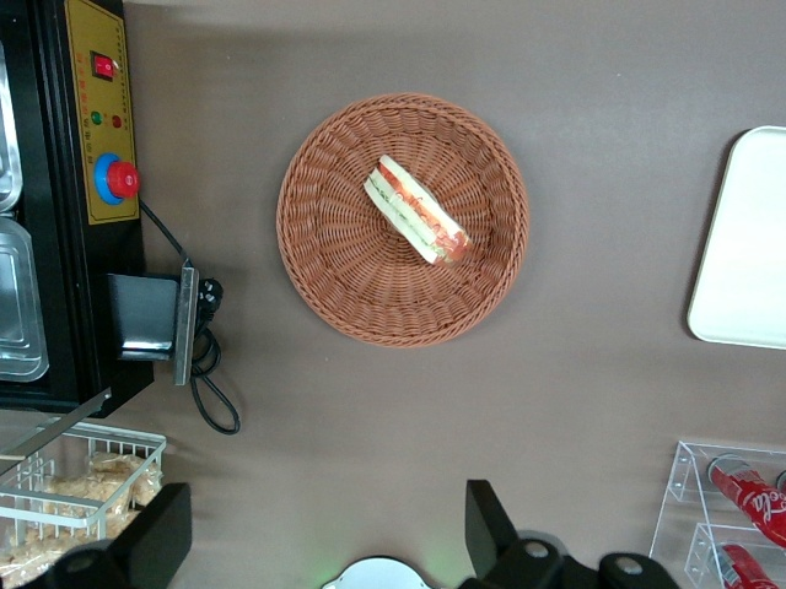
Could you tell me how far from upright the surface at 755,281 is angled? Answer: 89°
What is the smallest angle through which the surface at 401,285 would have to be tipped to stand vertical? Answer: 85°
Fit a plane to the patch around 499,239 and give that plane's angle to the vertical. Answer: 34°
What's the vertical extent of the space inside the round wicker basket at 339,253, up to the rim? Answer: 4.4 centimetres
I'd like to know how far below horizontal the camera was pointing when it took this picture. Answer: 76°
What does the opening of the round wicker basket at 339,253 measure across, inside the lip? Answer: 27.4 centimetres
